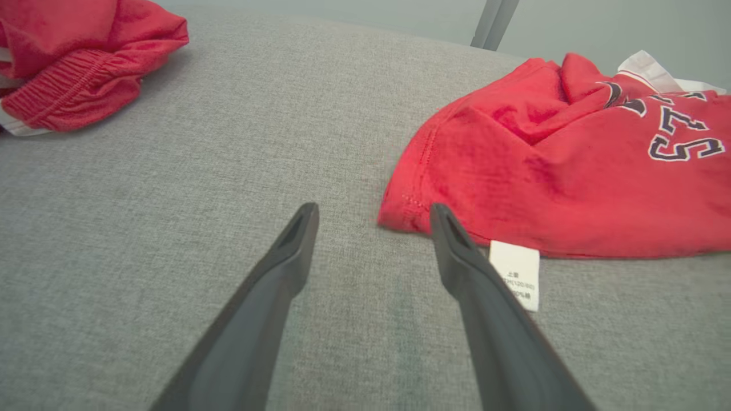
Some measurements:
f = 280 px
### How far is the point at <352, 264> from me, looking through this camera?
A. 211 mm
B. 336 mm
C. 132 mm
C

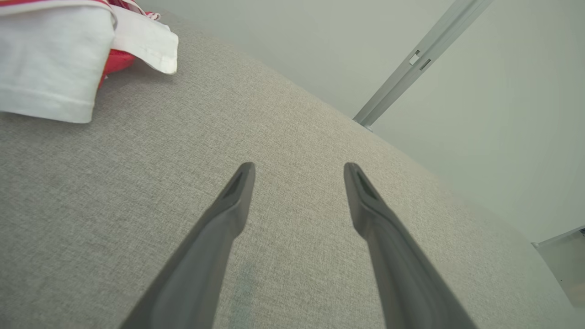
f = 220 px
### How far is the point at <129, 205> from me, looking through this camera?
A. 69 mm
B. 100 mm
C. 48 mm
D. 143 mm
D

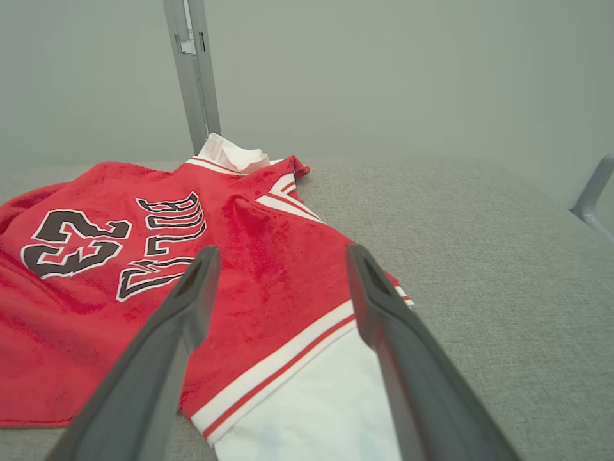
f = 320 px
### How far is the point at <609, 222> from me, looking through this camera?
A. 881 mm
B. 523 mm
A

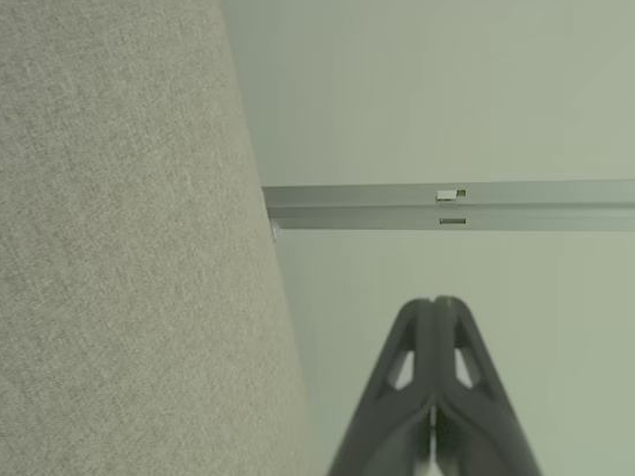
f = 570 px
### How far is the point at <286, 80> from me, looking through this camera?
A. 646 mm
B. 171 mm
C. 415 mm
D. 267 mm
A

